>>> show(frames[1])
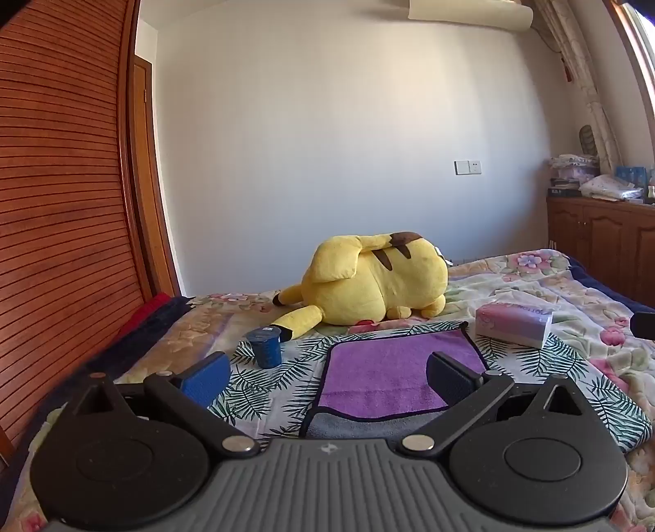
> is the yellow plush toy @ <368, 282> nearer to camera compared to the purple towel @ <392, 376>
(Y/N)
N
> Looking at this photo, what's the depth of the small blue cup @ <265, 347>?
561 mm
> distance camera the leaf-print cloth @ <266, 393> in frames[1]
496 mm
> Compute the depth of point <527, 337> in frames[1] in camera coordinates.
491 mm
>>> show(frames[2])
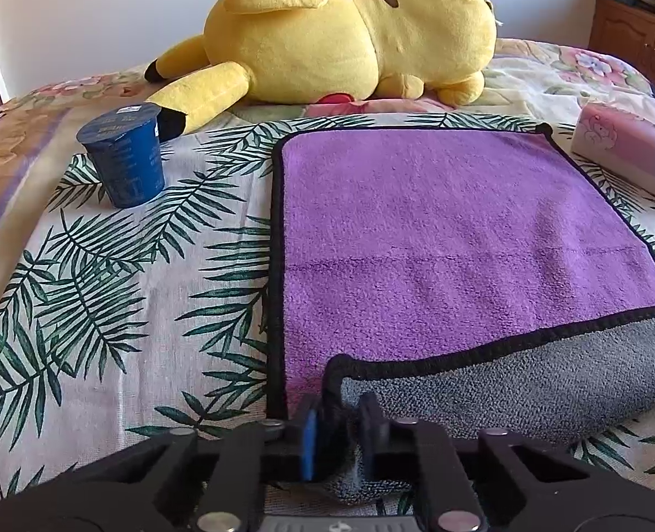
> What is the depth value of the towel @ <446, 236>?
253 mm
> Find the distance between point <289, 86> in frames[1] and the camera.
1553 mm
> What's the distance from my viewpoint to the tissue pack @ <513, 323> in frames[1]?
511 mm
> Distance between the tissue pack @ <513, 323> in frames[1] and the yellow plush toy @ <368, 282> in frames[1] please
367 mm
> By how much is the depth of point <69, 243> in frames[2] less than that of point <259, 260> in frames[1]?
1608 mm
